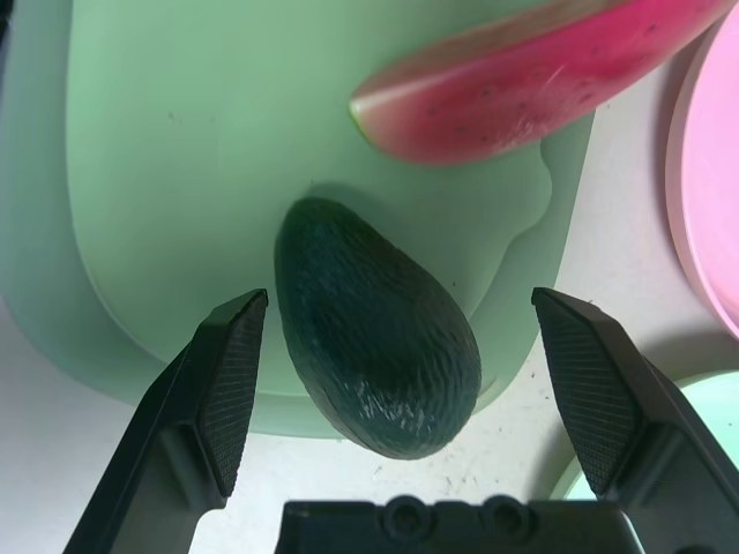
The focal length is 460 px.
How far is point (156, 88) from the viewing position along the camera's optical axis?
166mm

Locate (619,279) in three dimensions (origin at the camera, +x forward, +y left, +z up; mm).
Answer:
(198, -112, -1)

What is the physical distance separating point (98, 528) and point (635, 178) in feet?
0.716

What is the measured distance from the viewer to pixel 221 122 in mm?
170

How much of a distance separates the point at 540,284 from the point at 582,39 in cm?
9.5

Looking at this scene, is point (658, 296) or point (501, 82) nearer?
point (501, 82)

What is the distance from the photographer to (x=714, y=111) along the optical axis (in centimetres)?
19.4

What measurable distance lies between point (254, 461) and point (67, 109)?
150 millimetres

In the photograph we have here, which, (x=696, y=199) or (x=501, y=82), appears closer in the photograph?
(x=501, y=82)

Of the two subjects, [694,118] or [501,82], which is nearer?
[501,82]

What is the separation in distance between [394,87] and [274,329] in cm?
10.0

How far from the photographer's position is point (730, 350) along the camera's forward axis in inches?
8.14

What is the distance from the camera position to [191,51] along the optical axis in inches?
6.54

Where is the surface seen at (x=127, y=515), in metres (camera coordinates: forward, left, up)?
(0.064, 0.034, -0.034)

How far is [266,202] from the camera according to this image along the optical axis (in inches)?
6.91

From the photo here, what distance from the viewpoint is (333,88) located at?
0.175 metres

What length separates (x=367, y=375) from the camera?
11.4 cm

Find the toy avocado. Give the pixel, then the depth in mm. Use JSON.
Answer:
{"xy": [377, 335], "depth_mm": 116}
